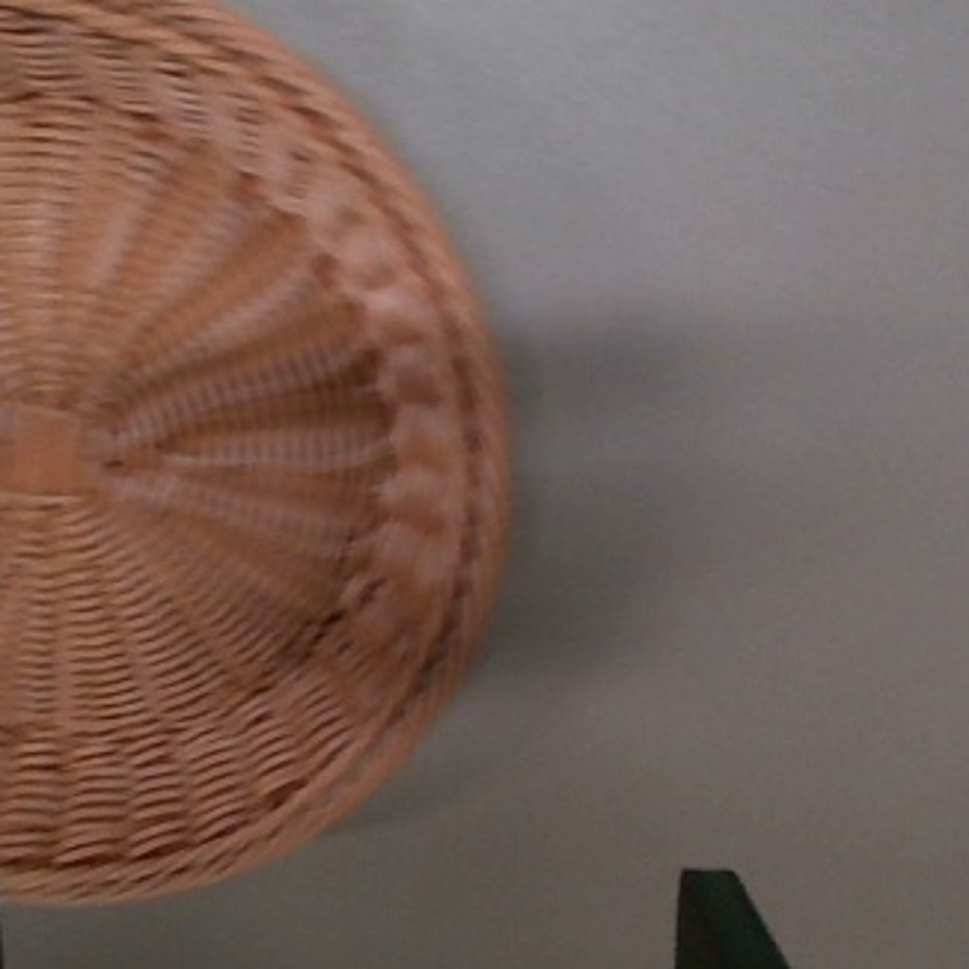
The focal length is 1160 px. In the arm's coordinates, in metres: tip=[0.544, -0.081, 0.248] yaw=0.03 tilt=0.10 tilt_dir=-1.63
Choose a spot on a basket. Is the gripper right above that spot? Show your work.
Basket: pixel (19, 399)
Going straight down, the gripper lands at: (397, 502)
Offset right in the picture: about -0.123 m
Offset up in the picture: about 0.032 m
Picture right, in the arm's axes = (cos(yaw), sin(yaw)) = (cos(0.03), sin(0.03)) = (1.000, 0.030)
Picture up, in the arm's axes = (-sin(yaw), cos(yaw)) = (-0.030, 1.000)
Move = offset right * picture right + offset up * picture up = -0.123 * (1.000, 0.030) + 0.032 * (-0.030, 1.000) = (-0.124, 0.028) m
Goal = tip + move = (0.544, -0.081) + (-0.124, 0.028) = (0.420, -0.053) m
Distance to move = sqrt((-0.124)^2 + 0.028^2) = 0.127 m
Lined up (within 0.02 m)? 0.127 >= 0.02, so no
